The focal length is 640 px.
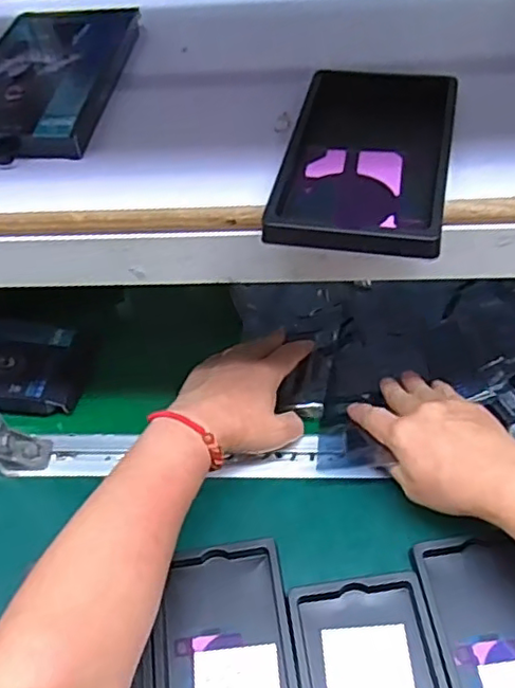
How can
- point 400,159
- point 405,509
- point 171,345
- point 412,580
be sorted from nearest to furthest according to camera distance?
1. point 400,159
2. point 412,580
3. point 405,509
4. point 171,345

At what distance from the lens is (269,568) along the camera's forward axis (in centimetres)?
45.6

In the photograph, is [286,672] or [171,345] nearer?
[286,672]

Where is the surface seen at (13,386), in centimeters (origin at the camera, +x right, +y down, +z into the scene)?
(-21.4, 3.9, 56.1)

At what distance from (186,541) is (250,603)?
6.9 cm

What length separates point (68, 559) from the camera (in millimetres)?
345

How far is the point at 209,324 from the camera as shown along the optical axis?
614mm

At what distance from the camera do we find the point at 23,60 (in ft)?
1.545

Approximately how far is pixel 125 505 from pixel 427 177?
0.260 metres

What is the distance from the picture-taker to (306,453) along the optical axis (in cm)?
52.6

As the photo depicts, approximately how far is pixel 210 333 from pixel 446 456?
0.881 feet

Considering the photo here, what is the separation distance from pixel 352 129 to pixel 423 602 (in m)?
0.313

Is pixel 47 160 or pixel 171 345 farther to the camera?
pixel 171 345

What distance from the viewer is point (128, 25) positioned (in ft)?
1.673

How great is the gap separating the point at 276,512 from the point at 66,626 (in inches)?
8.41

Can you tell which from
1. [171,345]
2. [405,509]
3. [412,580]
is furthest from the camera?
[171,345]

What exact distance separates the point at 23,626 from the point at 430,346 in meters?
0.395

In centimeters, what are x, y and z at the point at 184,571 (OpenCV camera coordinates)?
(-5.4, 16.8, 45.8)

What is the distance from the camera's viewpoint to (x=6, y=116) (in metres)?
0.431

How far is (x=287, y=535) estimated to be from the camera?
482 millimetres

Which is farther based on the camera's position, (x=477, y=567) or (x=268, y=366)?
(x=268, y=366)

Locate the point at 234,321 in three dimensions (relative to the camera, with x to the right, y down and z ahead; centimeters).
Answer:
(-2.2, -2.0, 61.9)

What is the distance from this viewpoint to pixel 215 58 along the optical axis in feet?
1.643
